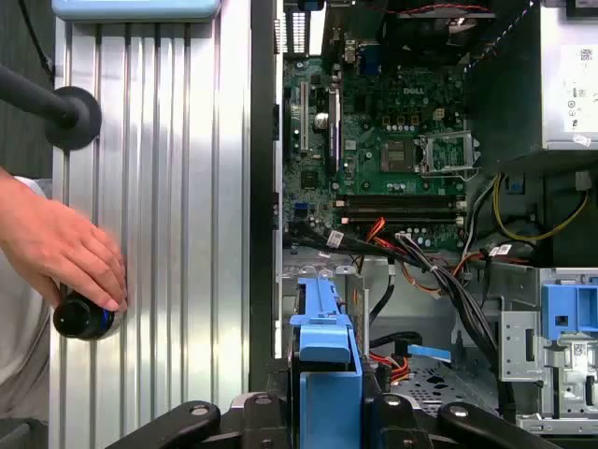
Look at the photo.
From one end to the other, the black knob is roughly seven centimetres.
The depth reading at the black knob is forty-three centimetres.
